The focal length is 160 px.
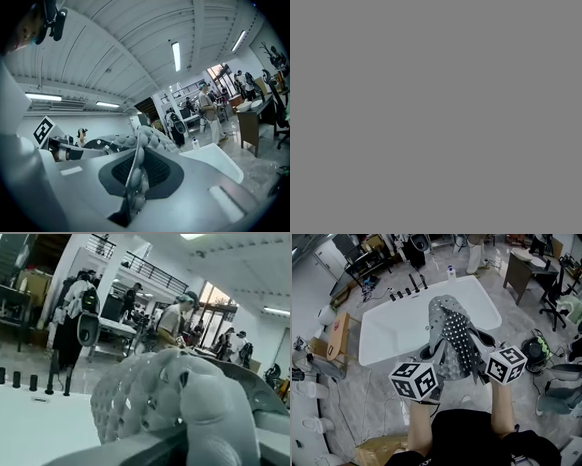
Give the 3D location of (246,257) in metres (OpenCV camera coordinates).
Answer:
(1.587, -1.619, 2.121)

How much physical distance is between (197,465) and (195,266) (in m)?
4.320

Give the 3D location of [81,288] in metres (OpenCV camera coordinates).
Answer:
(-0.923, -0.832, 2.289)

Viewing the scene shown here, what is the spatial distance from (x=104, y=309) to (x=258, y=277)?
11.187 feet

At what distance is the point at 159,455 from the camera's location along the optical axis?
79 millimetres

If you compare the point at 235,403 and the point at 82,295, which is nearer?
the point at 235,403

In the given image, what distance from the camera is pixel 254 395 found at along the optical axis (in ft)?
0.506

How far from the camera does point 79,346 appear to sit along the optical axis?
256.8 centimetres

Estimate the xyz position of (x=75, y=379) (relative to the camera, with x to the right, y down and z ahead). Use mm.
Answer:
(-999, 412, 2416)

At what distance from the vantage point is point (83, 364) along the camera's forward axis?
296.5cm

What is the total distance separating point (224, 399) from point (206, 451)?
2.7 cm

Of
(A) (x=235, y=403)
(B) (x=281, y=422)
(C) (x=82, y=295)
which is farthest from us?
(C) (x=82, y=295)

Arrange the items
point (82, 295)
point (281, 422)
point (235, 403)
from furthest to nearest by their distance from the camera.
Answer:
point (82, 295) > point (281, 422) > point (235, 403)

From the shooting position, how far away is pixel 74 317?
7.658ft

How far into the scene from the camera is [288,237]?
1288 millimetres

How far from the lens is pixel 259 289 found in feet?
10.838

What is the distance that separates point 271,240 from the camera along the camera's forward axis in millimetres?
1560

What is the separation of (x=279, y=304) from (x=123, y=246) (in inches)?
157.65

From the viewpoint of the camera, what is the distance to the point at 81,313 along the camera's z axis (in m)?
2.330

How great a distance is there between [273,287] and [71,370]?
160.44 inches

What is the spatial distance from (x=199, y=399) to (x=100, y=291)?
332.0 cm

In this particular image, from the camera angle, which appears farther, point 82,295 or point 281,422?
point 82,295
